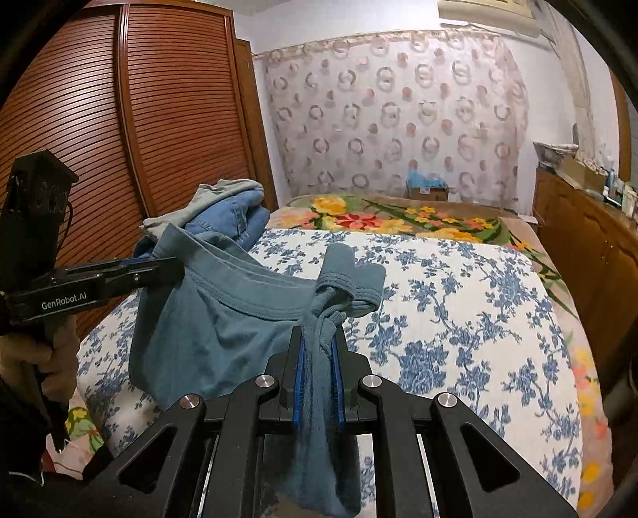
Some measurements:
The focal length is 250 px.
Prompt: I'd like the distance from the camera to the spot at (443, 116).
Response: 58 in

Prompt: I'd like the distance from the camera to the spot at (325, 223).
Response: 46 in

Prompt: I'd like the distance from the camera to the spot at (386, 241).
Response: 16 in

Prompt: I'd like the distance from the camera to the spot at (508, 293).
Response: 11 in

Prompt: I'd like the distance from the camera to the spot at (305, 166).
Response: 87 in

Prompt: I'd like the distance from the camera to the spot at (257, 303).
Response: 7 in

